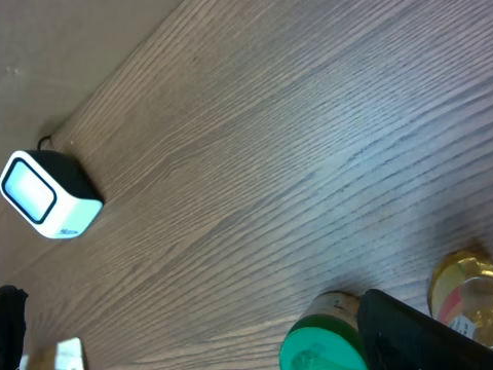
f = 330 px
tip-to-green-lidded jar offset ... right by 3.5 in, down by 5.4 in, forward by 4.0 in
